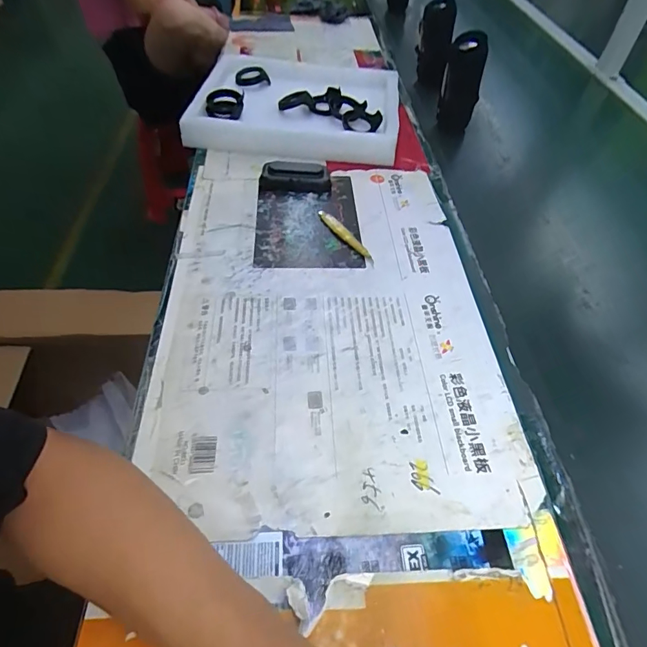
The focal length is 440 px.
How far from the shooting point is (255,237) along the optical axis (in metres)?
0.60

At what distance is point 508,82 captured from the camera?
1065mm

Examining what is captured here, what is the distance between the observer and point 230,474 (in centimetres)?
39.0

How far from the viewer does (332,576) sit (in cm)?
34.4

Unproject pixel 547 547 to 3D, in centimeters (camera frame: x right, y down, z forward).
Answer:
(18.5, 18.5, 36.2)

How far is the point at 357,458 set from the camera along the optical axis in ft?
1.33

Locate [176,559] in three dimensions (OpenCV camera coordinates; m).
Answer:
(-0.093, 0.149, 0.278)

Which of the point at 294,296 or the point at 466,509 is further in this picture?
the point at 294,296

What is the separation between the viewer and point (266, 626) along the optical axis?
25.5cm

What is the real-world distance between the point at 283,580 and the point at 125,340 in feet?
2.75

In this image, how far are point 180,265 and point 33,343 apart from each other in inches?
26.57

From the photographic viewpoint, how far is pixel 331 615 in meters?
0.33

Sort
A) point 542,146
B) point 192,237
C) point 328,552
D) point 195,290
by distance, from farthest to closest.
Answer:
point 542,146, point 192,237, point 195,290, point 328,552

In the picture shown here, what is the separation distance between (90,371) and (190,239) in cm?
66.0

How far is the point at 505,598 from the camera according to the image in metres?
0.34

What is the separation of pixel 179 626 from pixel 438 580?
19.7 cm

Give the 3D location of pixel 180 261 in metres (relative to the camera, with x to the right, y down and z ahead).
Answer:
(-0.183, -0.079, 0.563)

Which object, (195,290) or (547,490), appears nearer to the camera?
(547,490)

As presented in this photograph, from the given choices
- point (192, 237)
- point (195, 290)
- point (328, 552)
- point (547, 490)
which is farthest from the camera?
point (192, 237)

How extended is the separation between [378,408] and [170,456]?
0.20 m

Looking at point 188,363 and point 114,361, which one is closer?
point 188,363

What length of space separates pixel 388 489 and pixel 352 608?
3.76 inches

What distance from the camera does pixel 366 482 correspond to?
390mm
